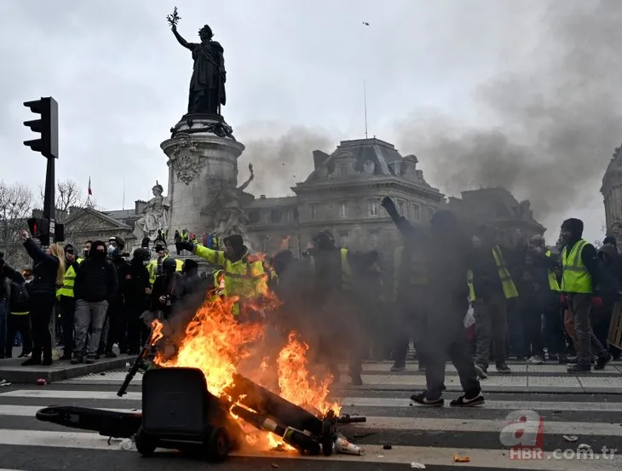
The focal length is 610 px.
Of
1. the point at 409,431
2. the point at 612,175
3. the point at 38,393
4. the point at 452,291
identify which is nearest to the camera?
the point at 409,431

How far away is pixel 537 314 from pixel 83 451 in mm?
7672

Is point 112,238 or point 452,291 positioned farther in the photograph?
point 112,238

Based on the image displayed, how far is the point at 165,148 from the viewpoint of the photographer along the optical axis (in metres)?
23.3

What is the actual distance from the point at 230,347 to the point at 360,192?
20.9 meters

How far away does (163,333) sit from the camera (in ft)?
15.9

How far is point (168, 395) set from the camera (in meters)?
4.23

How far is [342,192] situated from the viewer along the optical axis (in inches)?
1073

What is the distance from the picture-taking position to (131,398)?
6906 millimetres

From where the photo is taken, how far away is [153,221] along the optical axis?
24.0 metres

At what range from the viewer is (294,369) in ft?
16.6

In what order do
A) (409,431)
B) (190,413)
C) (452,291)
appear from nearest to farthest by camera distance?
(190,413), (409,431), (452,291)

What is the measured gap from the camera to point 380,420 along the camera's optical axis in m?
5.46

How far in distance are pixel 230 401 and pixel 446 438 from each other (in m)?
1.74

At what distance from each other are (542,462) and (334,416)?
151 cm

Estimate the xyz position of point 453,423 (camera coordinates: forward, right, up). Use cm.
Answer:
(524, 123, -163)

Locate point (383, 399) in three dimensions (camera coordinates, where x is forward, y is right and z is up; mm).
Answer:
(6512, 782, -1766)

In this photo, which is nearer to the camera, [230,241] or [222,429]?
[222,429]

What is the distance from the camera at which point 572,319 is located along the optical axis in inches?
340

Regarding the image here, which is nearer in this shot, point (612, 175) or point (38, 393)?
point (38, 393)

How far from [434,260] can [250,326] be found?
7.01 feet

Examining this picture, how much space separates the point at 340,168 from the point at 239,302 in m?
29.8

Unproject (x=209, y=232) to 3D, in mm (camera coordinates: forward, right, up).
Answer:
(22984, -3859, 129)
